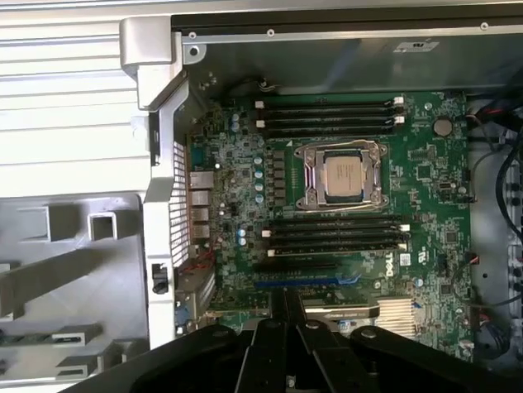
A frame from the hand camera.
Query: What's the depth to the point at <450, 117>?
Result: Its depth is about 355 millimetres.
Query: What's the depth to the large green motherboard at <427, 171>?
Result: Its depth is about 356 millimetres.
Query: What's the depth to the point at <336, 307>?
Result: Its depth is about 289 millimetres.
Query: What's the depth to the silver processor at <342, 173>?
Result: Its depth is about 351 millimetres.
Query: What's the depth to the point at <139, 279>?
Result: Its depth is about 374 millimetres.
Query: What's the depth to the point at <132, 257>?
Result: Its depth is about 373 millimetres.
